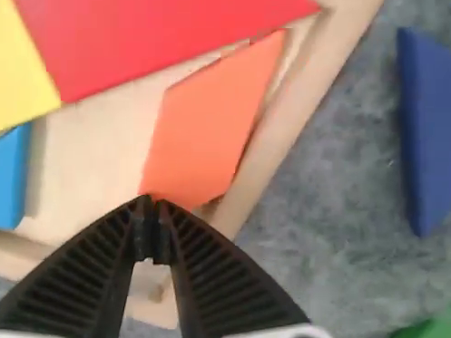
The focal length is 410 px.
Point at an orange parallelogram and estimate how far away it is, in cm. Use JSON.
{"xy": [209, 126], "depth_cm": 12.3}
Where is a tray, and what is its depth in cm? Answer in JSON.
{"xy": [340, 44], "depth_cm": 11.2}
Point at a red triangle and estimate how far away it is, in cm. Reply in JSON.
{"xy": [140, 0], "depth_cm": 10.7}
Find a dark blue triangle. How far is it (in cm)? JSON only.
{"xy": [436, 126], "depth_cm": 11.8}
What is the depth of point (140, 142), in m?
0.129
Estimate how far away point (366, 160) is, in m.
0.131
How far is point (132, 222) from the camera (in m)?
0.113
